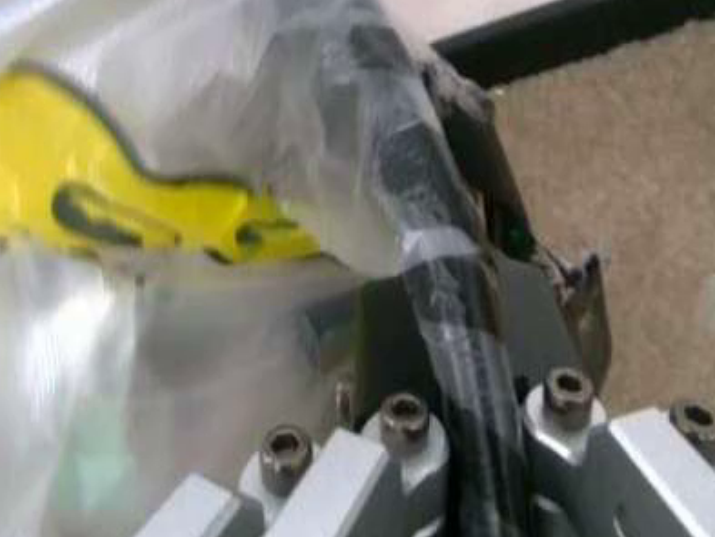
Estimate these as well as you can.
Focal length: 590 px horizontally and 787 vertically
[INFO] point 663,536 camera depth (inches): 2.7
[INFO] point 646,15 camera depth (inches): 17.5
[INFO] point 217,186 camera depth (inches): 4.6
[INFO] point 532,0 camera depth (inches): 17.4
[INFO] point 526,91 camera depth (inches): 19.1
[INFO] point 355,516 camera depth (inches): 2.8
